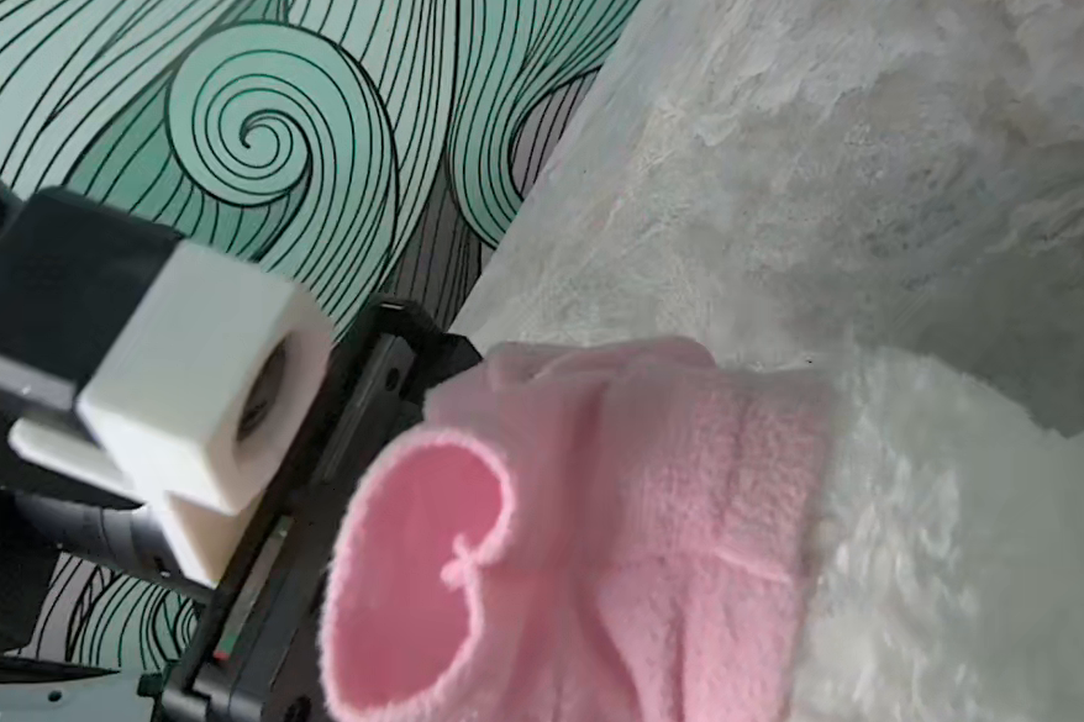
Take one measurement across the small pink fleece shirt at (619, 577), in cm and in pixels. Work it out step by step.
Actual size ≈ 7.6 cm
Edges: (348, 511), (800, 621)
Size in pixels = sqrt((800 - 348)^2 + (621 - 511)^2) = 465 px
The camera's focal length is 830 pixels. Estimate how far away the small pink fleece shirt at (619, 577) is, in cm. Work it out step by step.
Distance = focal length * actual size / size in pixels = 830 * 7.6 / 465 = 13.6 cm
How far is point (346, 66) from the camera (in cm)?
63.8
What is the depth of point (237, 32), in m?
0.599
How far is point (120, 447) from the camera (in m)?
0.128
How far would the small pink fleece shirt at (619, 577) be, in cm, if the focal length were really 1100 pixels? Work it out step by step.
Distance = focal length * actual size / size in pixels = 1100 * 7.6 / 465 = 18.0 cm
